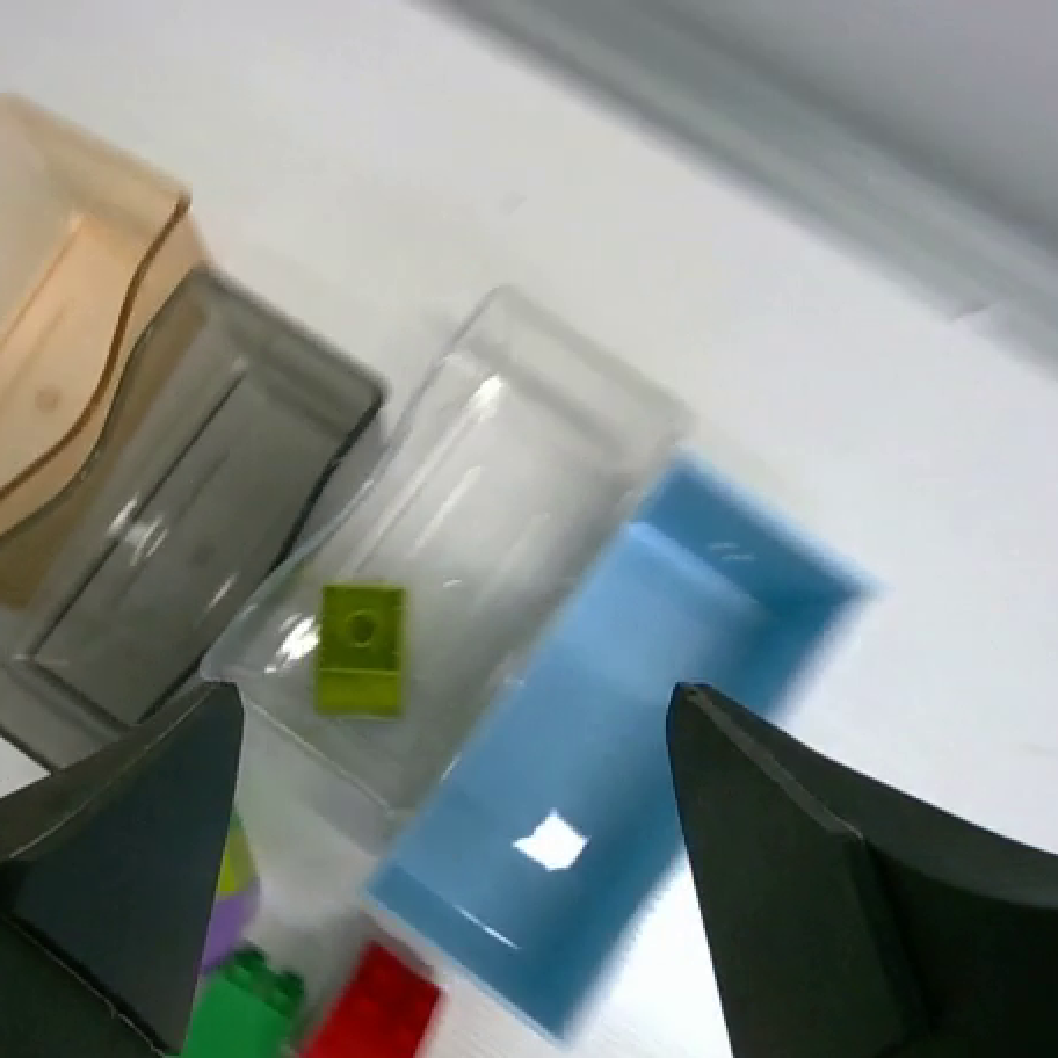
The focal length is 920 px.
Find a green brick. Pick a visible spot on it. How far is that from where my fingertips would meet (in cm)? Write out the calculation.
Where the fingertips would meet: at (452, 701), depth ≈ 14.9 cm
Green brick: at (363, 616), depth ≈ 33.5 cm
Ahead = object depth - fingertip depth = 33.5 - 14.9 = 18.6 cm
Right of the fingertips ≈ -3.6 cm
Down from the fingertips ≈ -0.4 cm
Straight-line distance = √(ahead² + right² + down²) = √(18.6² + (-3.6)² + (-0.4)²) = 18.9 cm
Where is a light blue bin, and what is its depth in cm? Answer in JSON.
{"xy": [523, 871], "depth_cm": 33.8}
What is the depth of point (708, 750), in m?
0.125
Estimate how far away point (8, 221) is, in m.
0.349
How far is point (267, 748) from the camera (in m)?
0.346
